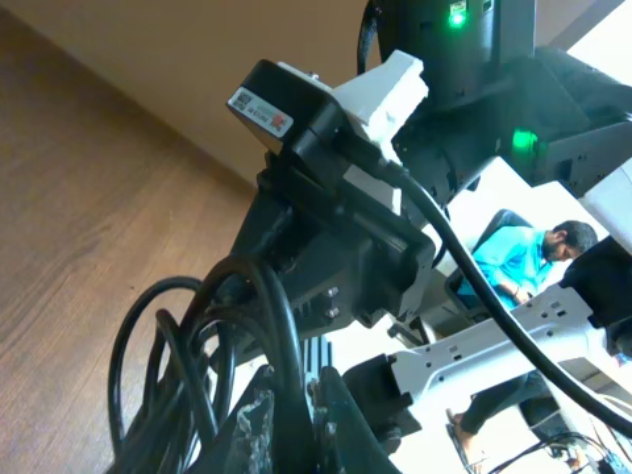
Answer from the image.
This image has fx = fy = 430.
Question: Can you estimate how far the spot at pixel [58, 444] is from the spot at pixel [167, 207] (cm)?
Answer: 39.5

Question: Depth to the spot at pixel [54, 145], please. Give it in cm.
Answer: 59.9

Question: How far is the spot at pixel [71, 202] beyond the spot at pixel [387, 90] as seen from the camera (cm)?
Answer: 39.7

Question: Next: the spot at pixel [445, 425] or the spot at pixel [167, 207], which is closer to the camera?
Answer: spot at pixel [167, 207]

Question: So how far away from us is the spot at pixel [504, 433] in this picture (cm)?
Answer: 262.8

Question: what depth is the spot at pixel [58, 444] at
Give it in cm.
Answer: 35.4

